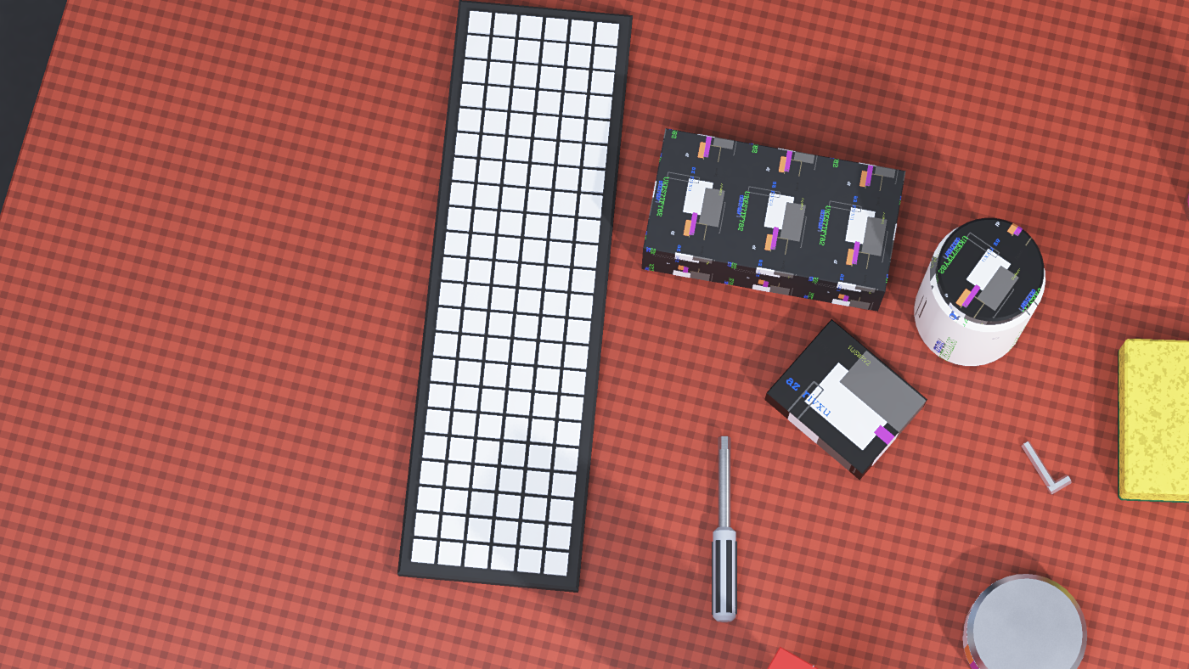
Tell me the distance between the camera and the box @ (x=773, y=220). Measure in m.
2.31 meters
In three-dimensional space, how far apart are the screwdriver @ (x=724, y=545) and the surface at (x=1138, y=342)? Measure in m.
0.33 meters
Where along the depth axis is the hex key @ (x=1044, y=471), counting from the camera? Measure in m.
2.32 meters
